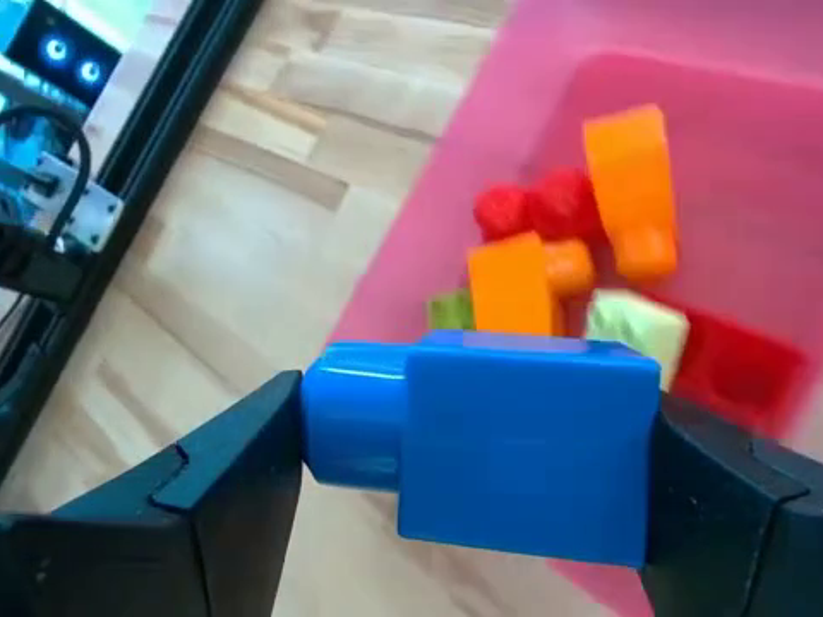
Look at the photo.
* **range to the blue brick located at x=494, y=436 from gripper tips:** 0.023 meters.
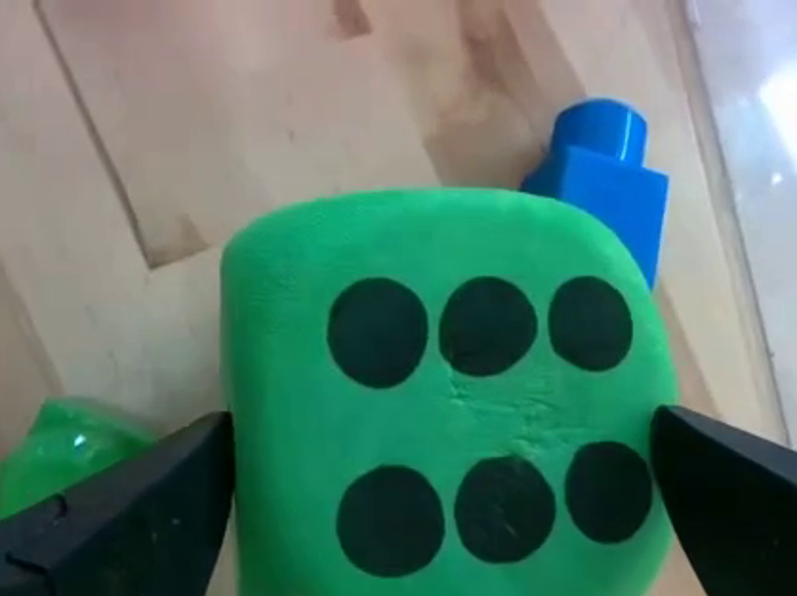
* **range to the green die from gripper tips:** 0.014 meters.
